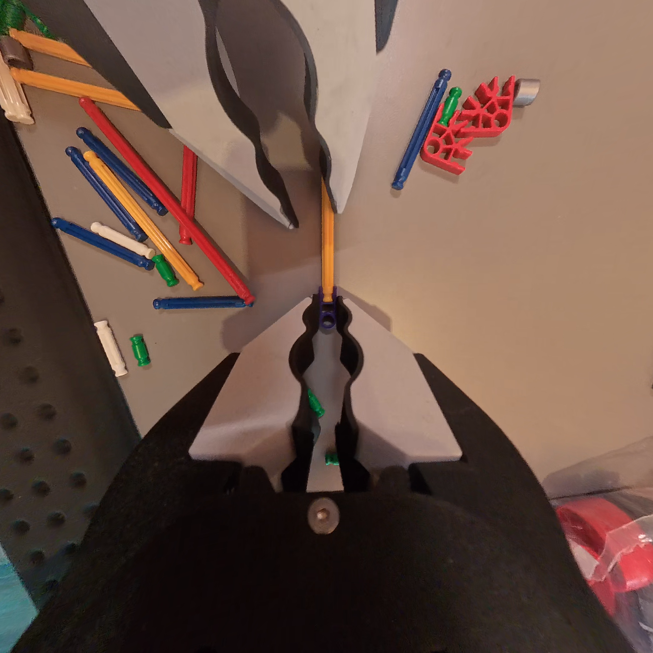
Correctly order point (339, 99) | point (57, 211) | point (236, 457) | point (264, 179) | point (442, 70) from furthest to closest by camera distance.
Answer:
1. point (57, 211)
2. point (442, 70)
3. point (264, 179)
4. point (339, 99)
5. point (236, 457)

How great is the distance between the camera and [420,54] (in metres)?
0.133

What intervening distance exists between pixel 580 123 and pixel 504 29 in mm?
58

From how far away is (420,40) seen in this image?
0.434 feet

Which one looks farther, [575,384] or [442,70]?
[575,384]

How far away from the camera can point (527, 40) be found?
0.429 feet

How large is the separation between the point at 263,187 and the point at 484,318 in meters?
0.132

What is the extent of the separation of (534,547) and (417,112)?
0.172 metres

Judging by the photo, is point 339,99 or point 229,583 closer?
point 229,583

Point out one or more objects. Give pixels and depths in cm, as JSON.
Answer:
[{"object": "dark perforated panel", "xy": [35, 441], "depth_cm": 15.2}, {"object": "purple connector", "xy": [328, 313], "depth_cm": 14.8}]

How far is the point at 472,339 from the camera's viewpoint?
6.13 inches

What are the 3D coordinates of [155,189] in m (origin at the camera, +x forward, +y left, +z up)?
(0.139, 0.087, 0.069)

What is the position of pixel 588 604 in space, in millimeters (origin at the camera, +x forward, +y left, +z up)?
(43, -41, -44)

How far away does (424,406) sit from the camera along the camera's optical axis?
2.96 inches

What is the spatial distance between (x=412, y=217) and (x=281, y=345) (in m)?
0.102

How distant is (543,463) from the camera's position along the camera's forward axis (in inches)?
6.55

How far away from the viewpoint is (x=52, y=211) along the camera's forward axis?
0.495ft

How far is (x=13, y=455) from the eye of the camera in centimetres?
15.4
